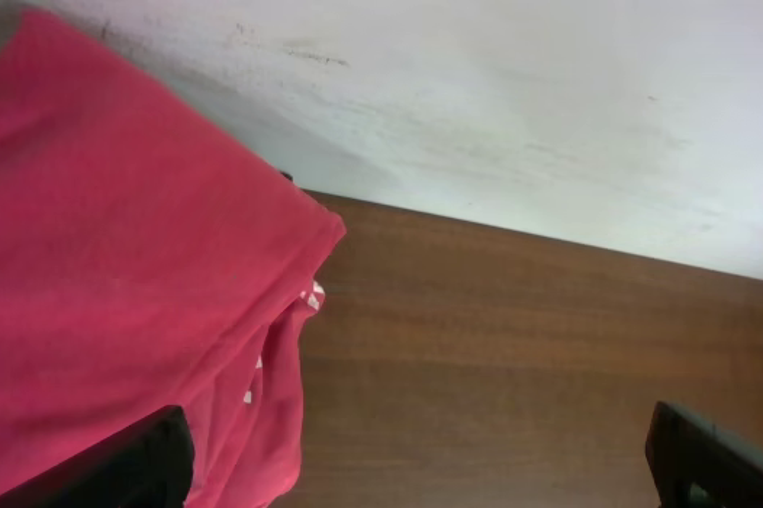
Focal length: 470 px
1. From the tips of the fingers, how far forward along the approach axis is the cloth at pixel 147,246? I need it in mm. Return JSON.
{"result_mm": 133}
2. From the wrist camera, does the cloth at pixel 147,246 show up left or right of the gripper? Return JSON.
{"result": "left"}
